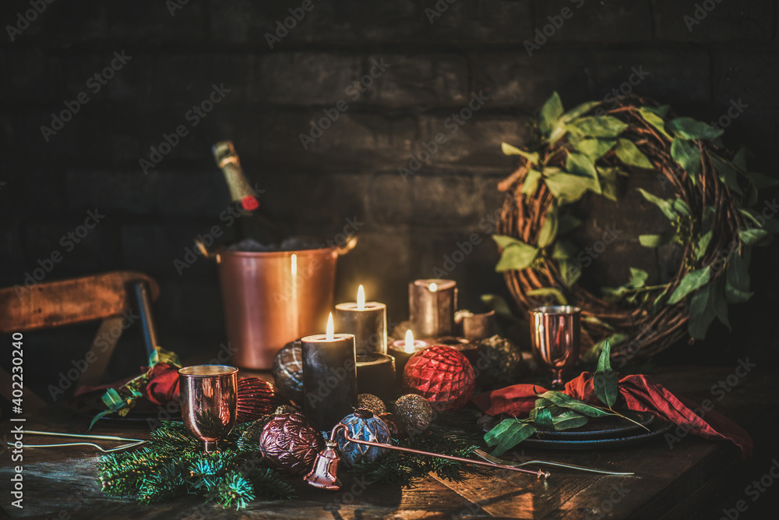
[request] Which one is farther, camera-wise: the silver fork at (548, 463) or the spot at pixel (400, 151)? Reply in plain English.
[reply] In this photo, of the silver fork at (548, 463) and the spot at pixel (400, 151), the more distant one is the spot at pixel (400, 151).
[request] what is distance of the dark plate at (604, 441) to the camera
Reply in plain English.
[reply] Seen from the camera, the dark plate at (604, 441) lies at a depth of 1.42 m.
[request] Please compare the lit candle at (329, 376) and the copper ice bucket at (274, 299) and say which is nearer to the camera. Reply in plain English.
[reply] Of the copper ice bucket at (274, 299) and the lit candle at (329, 376), the one nearer the lens is the lit candle.
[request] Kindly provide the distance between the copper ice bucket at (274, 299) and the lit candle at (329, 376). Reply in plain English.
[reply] The distance from the copper ice bucket at (274, 299) to the lit candle at (329, 376) is 0.41 m.
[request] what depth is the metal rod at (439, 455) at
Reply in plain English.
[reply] From the lens, the metal rod at (439, 455) is about 1.32 m away.
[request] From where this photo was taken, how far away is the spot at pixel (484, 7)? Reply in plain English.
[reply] From the lens, the spot at pixel (484, 7) is about 2.01 m away.
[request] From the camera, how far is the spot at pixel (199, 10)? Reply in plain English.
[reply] The estimated depth of the spot at pixel (199, 10) from the camera is 2.22 m.
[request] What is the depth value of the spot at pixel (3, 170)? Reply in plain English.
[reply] Looking through the camera, the spot at pixel (3, 170) is about 2.42 m away.
